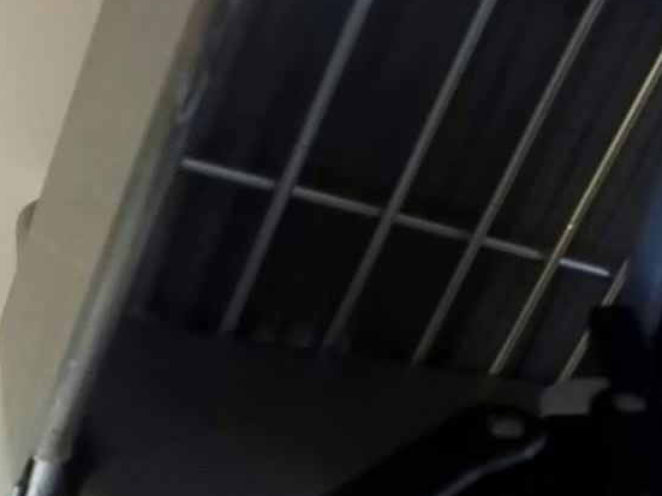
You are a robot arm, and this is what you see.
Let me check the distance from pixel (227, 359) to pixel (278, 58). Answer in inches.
approximately 3.1in
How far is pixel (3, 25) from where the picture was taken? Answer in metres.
approximately 0.236m
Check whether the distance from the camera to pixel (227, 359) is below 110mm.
no
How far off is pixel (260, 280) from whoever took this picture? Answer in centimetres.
approximately 24.8cm
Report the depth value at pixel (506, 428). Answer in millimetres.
approximately 117mm
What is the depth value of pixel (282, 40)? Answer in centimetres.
approximately 21.9cm
